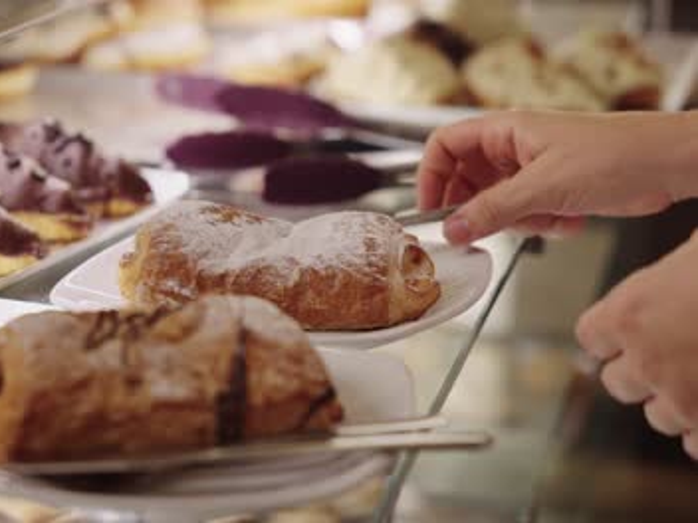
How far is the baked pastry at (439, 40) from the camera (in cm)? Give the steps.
Edges: (415, 21), (468, 56)
Real size ≈ 4.4 cm
Size in pixels = √((468 - 415)² + (56 - 21)²) = 64 px
Focal length ≈ 2090 px
Distance from the camera = focal length × real size / size in pixels = 2090 × 4.4 / 64 = 143.7 cm
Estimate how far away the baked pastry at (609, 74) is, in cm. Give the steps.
Edges: (579, 32), (658, 106)
Real size ≈ 7.2 cm
Size in pixels = √((658 - 579)² + (106 - 32)²) = 108 px
Distance from the camera = focal length × real size / size in pixels = 2090 × 7.2 / 108 = 139.3 cm
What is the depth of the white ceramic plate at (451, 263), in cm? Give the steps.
Edges: (54, 288), (482, 296)
Real size ≈ 17.4 cm
Size in pixels = √((482 - 54)² + (296 - 288)²) = 428 px
Distance from the camera = focal length × real size / size in pixels = 2090 × 17.4 / 428 = 85.0 cm
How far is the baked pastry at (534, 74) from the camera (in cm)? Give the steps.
Edges: (464, 83), (589, 87)
Real size ≈ 8.1 cm
Size in pixels = √((589 - 464)² + (87 - 83)²) = 125 px
Distance from the camera = focal length × real size / size in pixels = 2090 × 8.1 / 125 = 135.4 cm
